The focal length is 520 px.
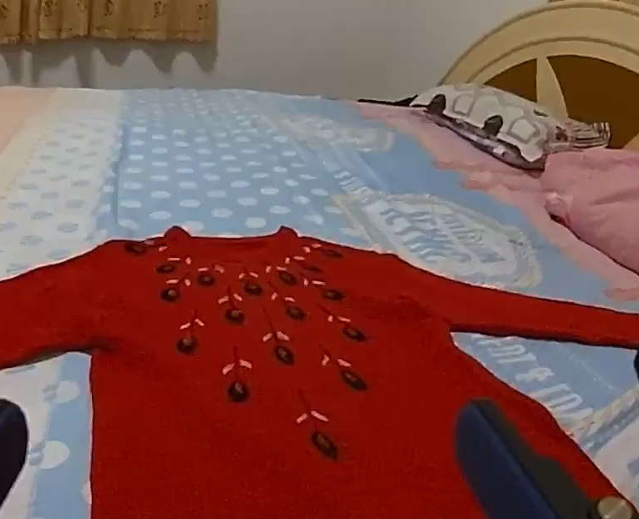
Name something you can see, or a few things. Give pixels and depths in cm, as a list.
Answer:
- patterned pillow (495, 122): 137.1 cm
- headboard (636, 62): 118.9 cm
- red knit sweater (277, 439): 35.3 cm

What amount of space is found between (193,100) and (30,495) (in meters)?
1.334

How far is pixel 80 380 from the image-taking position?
0.387 metres

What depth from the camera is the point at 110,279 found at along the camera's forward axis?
525 millimetres

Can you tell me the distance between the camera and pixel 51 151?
86.4cm

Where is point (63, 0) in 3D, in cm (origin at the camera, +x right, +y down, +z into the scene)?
(-110.0, -117.6, 185.9)

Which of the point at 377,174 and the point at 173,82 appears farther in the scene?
the point at 173,82

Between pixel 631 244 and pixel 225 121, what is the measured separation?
0.984 metres

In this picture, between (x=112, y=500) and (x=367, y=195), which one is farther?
(x=367, y=195)

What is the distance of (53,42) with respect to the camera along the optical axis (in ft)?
6.556

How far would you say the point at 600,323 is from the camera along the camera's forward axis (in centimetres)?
57.4

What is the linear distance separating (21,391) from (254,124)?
991 millimetres

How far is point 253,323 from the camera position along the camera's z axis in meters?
0.500

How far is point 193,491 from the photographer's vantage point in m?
0.295

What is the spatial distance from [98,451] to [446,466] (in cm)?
24.8

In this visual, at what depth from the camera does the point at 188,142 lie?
102.2cm

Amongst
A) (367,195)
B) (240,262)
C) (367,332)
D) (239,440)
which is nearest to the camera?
(239,440)

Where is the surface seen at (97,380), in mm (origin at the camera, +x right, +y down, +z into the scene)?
(-180, 101, 383)
